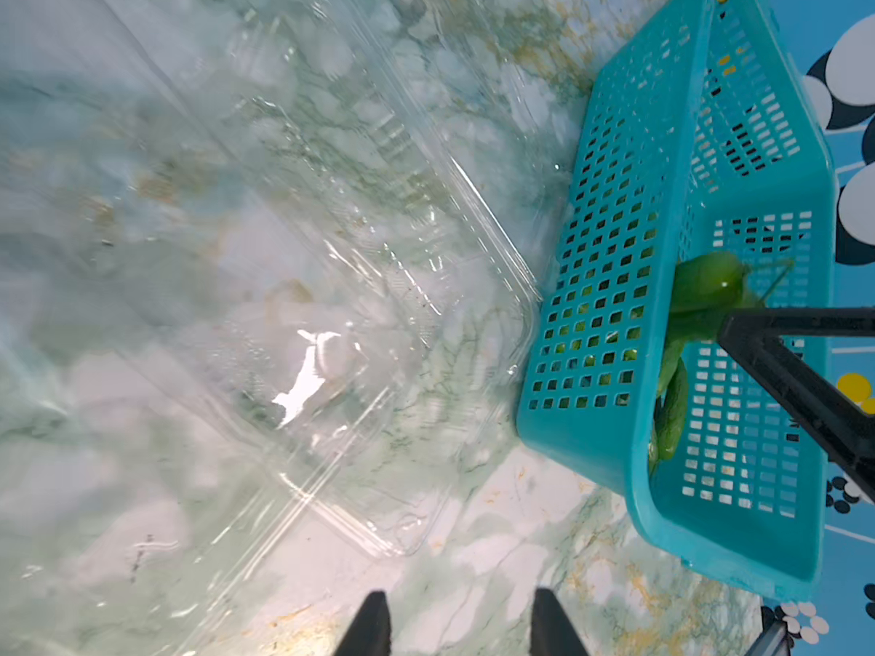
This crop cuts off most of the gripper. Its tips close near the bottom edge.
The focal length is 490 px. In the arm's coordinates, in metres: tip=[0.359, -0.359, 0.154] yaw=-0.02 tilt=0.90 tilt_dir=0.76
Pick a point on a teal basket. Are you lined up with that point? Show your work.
Teal basket: pixel (677, 204)
Spot straight below the gripper: (228, 509)
Gap right in the image ≈ 0.164 m
Gap up in the image ≈ 0.125 m
Image right, in the arm's axes = (cos(yaw), sin(yaw)) = (cos(-0.02), sin(-0.02)) = (1.000, -0.020)
Image up, in the arm's axes = (-sin(yaw), cos(yaw)) = (0.020, 1.000)
Move = gap right × image right + gap up × image up = 0.164 × (1.000, -0.020) + 0.125 × (0.020, 1.000) = (0.167, 0.122) m
Goal = tip + move = (0.359, -0.359) + (0.167, 0.122) = (0.526, -0.237) m
Length of the move = √(0.167² + 0.122²) = 0.207 m
Lined up (within 0.02 m)? 0.207 ≥ 0.02, so no
